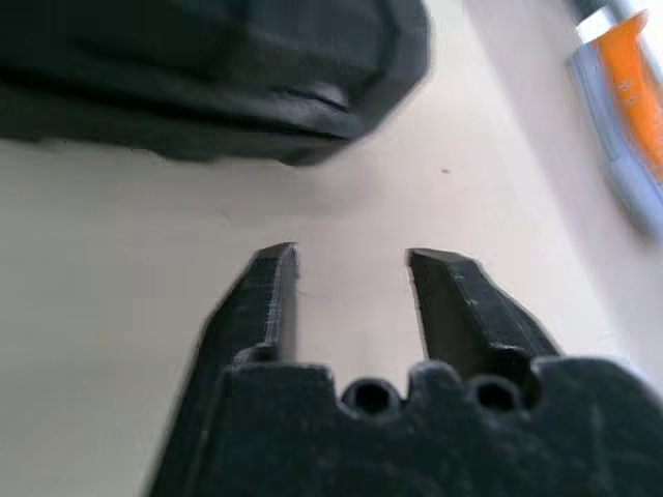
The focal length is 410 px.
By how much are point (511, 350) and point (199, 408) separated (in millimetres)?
51

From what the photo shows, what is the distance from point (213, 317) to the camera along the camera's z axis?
7.2cm

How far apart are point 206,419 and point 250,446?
1.2cm

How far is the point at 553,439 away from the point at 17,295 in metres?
0.109

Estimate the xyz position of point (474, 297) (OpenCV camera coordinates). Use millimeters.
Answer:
(27, 9, 74)

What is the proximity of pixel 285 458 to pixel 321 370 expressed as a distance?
0.015 m

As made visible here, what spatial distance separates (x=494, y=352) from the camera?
66 mm

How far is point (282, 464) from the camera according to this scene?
49 mm

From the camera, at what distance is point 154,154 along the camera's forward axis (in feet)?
0.399

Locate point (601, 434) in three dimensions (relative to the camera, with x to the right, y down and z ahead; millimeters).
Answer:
(36, 25, 53)

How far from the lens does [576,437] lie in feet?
0.172

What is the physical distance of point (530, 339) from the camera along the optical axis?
2.64 inches

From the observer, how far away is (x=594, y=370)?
0.062m

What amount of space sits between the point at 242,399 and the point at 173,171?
86 millimetres

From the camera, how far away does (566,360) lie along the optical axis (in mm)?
64

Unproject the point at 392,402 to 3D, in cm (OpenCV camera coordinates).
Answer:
(1.0, 2.3, 6.0)

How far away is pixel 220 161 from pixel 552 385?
112 millimetres

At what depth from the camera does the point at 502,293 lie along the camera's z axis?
0.251ft
